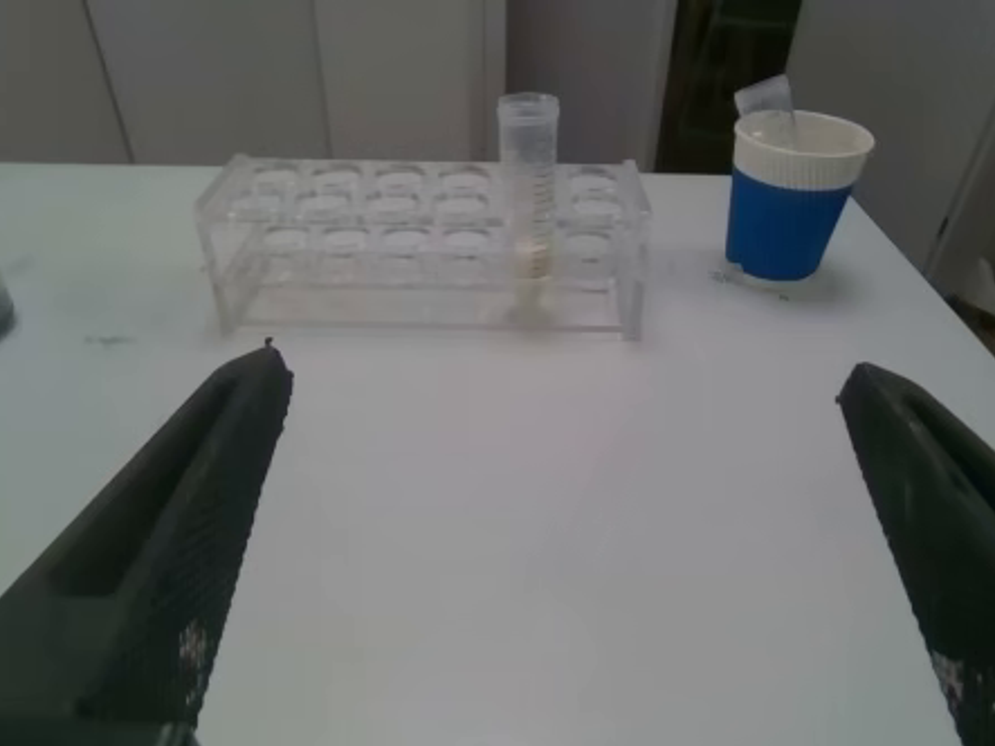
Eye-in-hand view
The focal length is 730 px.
Does the cup located at column 802, row 149 stretch wider than 100 mm? (yes/no) No
Can you estimate how long the cup located at column 802, row 149 is? Tell me briefly. At full length, the cup located at column 802, row 149 measures close to 100 mm.
